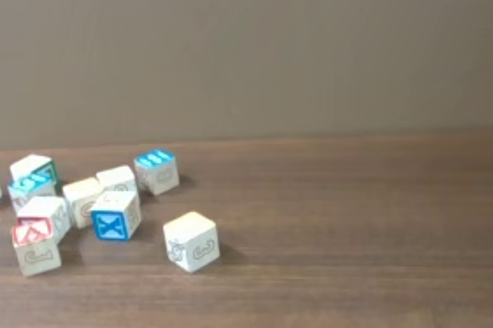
1. Does nudging the bird cube near x=116, y=211 on its left side, as the camera sees it, move it farther or closer, relative to the pale cube near x=34, y=237?
farther
2. Swinging the camera to the right, is the bird cube near x=116, y=211 lost from view earlier or later than the middle of the current shot?
earlier
